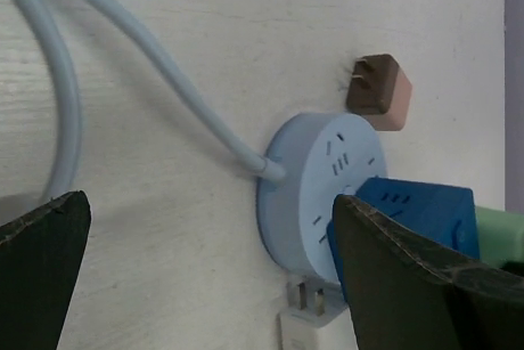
<question>A robot computes the horizontal offset from the green block at x=508, y=234 to the brown adapter in image pixels, with x increasing rightward. Is that offset positive or negative?</question>
<answer>Negative</answer>
<question>If a robot told to pick up whichever of the green block at x=508, y=234 or the brown adapter is on the right grabbed the wrong one, which did it grab?</question>
<answer>The brown adapter</answer>
